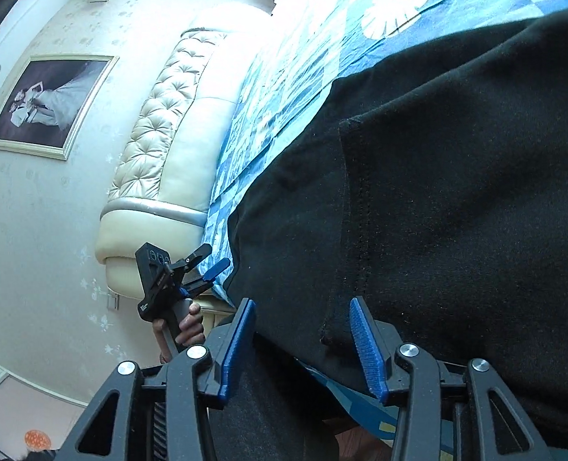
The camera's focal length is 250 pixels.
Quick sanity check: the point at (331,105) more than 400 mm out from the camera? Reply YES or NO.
NO

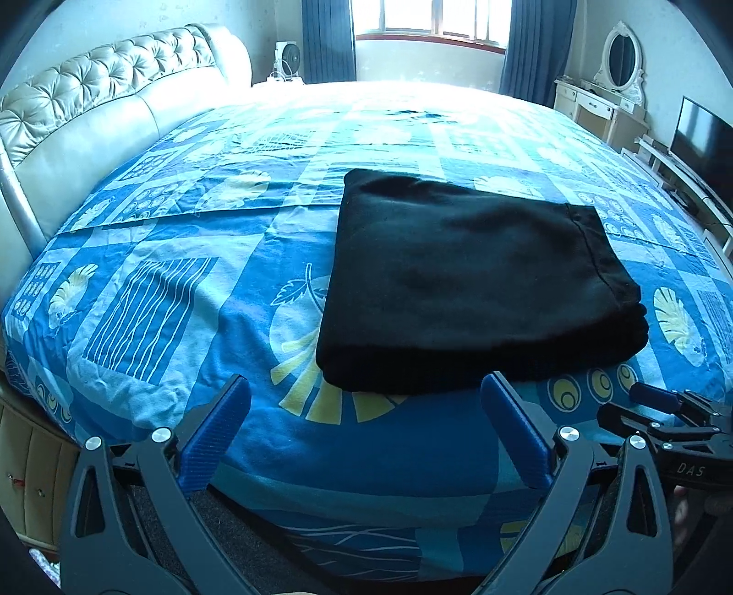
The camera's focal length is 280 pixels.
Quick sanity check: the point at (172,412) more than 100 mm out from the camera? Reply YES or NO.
YES

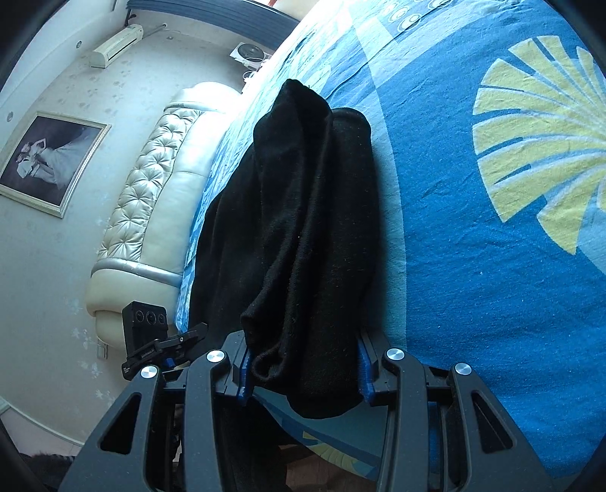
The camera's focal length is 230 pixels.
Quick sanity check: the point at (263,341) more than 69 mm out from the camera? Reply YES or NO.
YES

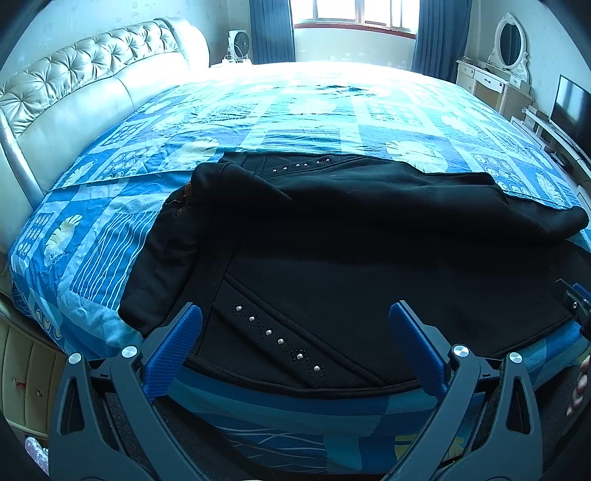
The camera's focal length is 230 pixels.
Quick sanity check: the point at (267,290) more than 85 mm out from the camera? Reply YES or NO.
YES

